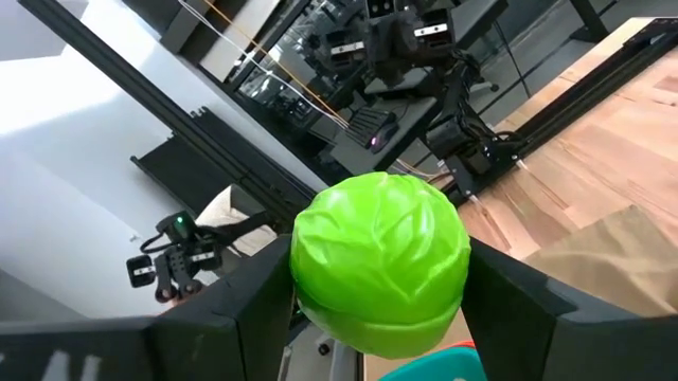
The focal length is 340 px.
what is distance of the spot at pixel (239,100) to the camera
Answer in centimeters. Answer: ~359.4 cm
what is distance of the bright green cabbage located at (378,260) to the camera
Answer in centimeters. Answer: ~8.0 cm
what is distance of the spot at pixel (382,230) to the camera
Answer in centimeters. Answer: ~8.3 cm
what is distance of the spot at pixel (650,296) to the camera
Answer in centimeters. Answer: ~33.7 cm
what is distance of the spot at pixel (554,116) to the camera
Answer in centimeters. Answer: ~65.3 cm
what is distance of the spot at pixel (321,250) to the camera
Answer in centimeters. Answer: ~8.5 cm
